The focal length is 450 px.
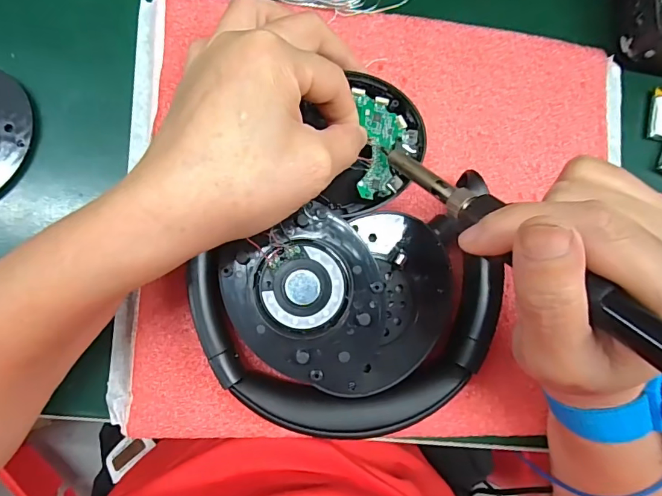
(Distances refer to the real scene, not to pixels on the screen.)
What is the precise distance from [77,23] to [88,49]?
0.02 metres

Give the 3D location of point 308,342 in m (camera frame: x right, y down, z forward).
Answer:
(-0.011, 0.043, 0.204)

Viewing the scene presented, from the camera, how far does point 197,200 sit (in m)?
0.16

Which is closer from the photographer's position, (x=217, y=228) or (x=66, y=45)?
(x=217, y=228)

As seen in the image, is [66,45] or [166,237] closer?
[166,237]

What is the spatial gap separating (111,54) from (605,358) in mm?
264

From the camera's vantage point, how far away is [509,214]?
0.522 feet

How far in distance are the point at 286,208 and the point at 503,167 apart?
15.1 centimetres

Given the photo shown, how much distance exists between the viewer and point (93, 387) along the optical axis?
219 millimetres

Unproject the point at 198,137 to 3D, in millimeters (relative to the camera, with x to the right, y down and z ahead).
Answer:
(-47, -39, 156)

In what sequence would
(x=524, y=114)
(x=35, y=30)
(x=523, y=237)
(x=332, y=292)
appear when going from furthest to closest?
(x=524, y=114) > (x=35, y=30) > (x=332, y=292) > (x=523, y=237)

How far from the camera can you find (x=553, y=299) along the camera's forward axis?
0.14m

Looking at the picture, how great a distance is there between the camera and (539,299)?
14.4 cm

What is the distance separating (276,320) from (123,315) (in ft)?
0.28

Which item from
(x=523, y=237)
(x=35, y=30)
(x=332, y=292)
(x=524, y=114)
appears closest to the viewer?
(x=523, y=237)

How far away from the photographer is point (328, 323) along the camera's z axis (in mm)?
206

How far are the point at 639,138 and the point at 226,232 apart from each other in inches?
10.62

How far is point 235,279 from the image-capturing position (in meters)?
0.20

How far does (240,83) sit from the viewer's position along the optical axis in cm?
16.0

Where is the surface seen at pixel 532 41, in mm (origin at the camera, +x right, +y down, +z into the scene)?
(118, -122, 275)

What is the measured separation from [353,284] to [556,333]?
8.6 centimetres

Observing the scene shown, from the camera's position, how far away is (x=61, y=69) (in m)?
0.23

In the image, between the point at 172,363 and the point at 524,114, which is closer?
the point at 172,363
